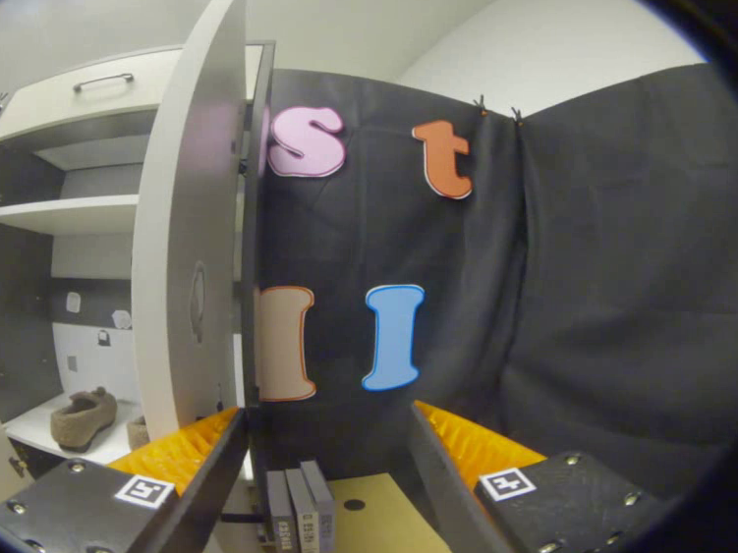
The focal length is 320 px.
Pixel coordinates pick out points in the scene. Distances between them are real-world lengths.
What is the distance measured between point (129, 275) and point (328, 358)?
19.69 inches

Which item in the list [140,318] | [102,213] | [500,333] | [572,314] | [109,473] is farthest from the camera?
[500,333]

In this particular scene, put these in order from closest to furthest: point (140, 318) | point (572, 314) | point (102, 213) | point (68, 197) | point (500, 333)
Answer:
point (140, 318)
point (102, 213)
point (68, 197)
point (572, 314)
point (500, 333)

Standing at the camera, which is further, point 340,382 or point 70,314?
point 340,382

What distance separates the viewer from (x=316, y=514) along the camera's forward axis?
36.8 centimetres

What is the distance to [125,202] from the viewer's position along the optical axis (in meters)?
0.298

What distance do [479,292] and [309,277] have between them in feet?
1.436

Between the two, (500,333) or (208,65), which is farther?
(500,333)

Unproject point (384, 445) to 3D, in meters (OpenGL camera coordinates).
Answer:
(0.064, -0.553, -0.801)

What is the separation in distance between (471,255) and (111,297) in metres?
0.864

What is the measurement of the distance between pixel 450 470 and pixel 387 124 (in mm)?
869

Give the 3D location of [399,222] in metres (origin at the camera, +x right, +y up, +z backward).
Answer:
(0.076, 0.147, -0.754)

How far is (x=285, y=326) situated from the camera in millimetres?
673

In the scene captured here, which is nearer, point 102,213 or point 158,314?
point 158,314

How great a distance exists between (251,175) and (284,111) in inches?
18.24

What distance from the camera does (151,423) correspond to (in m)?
0.092

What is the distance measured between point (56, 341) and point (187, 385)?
700 mm

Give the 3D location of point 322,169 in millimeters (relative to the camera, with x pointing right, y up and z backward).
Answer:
(-101, 283, -691)

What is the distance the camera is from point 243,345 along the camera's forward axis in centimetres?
33.1

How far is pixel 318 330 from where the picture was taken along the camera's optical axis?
708 millimetres

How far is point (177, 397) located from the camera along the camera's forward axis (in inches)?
3.99

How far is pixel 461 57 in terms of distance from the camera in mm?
1429

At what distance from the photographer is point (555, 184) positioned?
2.485 feet
